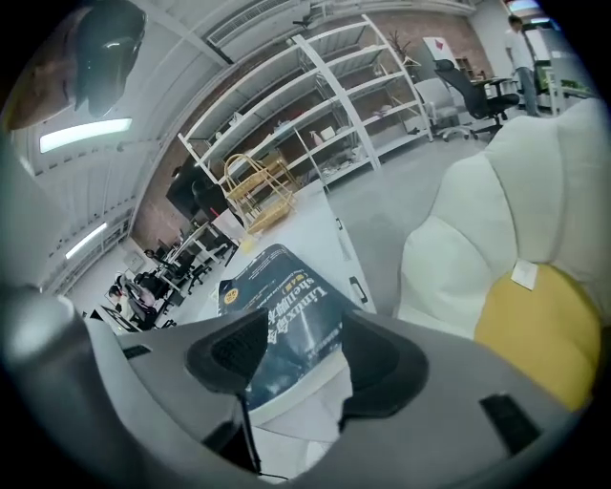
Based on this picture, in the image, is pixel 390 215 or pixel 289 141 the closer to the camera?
pixel 390 215

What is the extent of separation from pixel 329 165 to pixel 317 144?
46.8cm

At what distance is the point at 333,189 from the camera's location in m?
1.854

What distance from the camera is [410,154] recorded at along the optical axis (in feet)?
4.633

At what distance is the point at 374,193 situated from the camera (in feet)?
4.069

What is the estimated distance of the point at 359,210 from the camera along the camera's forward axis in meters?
1.176

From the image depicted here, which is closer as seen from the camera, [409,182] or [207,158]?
[409,182]

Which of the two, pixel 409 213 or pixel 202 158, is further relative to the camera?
pixel 202 158

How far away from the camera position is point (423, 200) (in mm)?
821

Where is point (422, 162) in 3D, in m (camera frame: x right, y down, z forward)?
(1.188, -0.812, 1.135)

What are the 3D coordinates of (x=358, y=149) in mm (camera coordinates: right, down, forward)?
(621, -1107, 1502)

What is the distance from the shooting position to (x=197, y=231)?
2.466 metres

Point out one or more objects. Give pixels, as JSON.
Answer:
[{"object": "cover", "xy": [281, 306]}]

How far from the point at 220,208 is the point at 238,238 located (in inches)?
58.93

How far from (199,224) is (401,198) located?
11.427 feet

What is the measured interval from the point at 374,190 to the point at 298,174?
137.9cm

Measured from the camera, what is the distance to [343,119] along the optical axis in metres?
1.696

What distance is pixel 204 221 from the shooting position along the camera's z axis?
264.4cm
